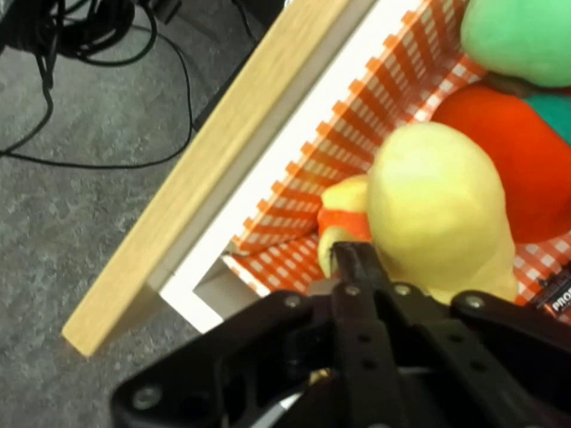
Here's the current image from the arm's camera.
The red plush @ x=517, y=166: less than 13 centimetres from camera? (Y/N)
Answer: N
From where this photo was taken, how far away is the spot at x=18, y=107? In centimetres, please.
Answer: 114.9 centimetres
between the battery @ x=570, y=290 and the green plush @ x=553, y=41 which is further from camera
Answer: the battery
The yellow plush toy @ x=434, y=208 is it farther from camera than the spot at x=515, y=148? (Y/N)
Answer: N
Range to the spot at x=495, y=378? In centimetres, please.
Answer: 8.6 centimetres
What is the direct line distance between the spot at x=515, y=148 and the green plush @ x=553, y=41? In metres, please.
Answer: 0.044 metres
